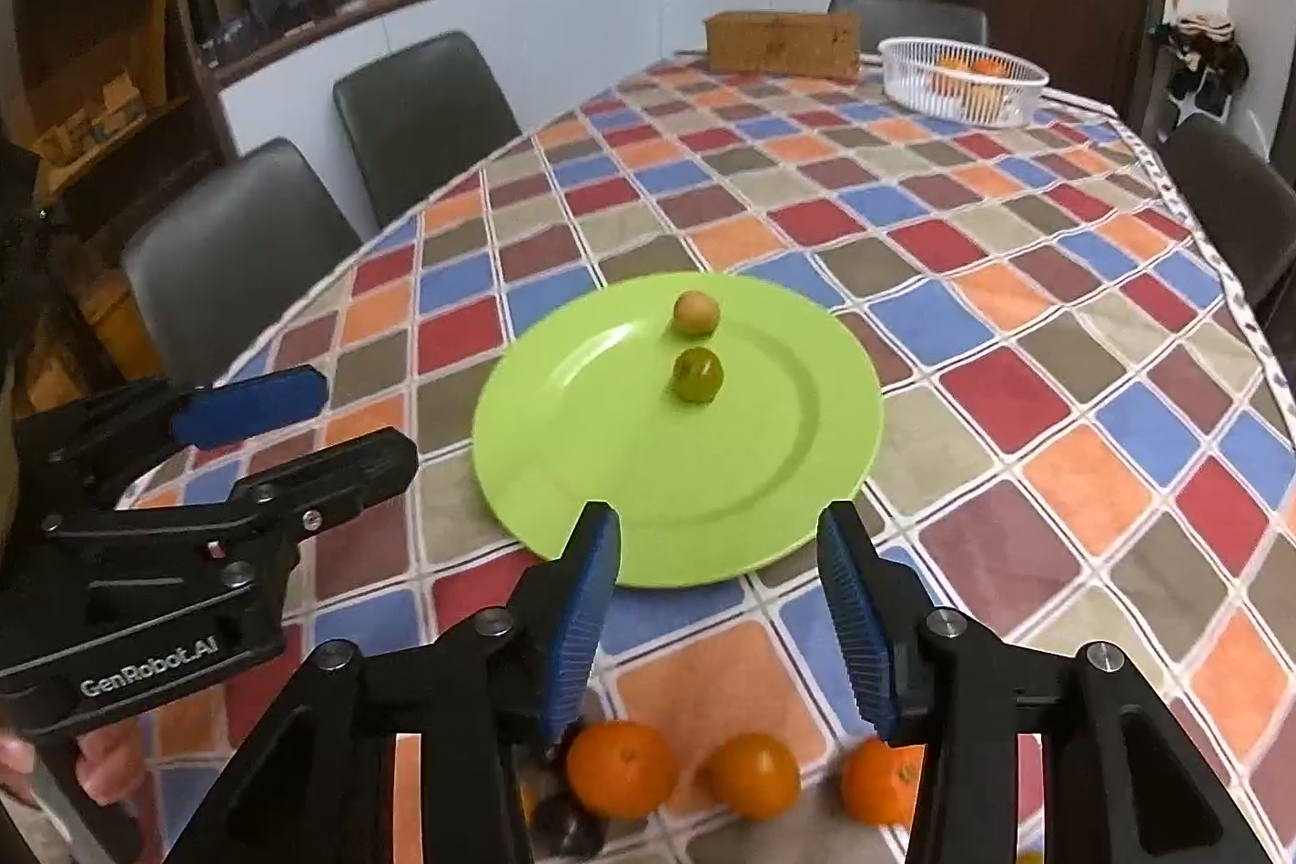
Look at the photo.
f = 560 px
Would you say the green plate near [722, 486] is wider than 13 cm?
Yep.
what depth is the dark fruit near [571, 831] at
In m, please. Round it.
0.14 m.
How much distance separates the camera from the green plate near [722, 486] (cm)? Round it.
27 cm.
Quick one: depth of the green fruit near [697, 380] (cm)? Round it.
30 cm.
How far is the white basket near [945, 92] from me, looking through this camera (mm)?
656 mm.
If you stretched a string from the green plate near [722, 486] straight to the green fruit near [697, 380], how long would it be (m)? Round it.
0.06 m.
